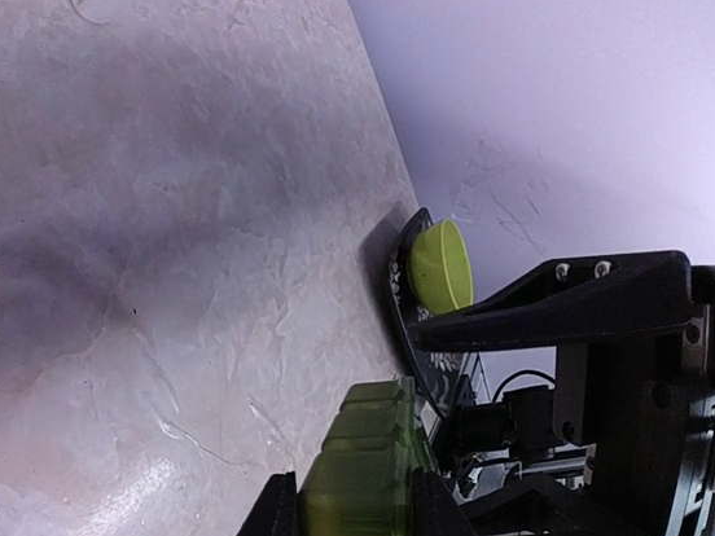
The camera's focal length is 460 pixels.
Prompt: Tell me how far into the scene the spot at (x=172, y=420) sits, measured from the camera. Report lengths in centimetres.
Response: 20.1 cm

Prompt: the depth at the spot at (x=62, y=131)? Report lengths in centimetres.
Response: 17.5 cm

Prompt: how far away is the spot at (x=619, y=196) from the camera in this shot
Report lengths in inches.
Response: 23.6 in

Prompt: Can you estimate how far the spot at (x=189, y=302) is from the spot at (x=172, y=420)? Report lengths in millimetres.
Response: 63 mm

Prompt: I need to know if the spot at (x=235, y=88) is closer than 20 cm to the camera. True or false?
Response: false

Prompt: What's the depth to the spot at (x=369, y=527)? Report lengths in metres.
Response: 0.075 m

